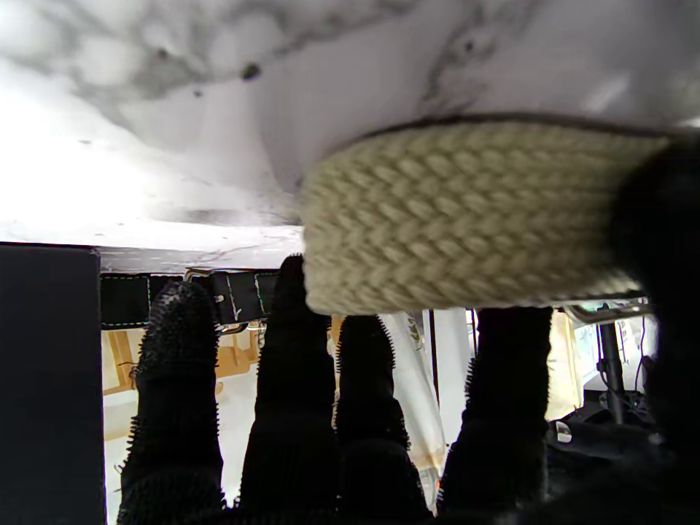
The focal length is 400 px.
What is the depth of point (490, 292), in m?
0.072
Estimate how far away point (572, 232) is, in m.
0.073
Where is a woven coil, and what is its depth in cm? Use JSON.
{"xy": [454, 210], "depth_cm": 7.0}
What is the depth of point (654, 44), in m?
0.057
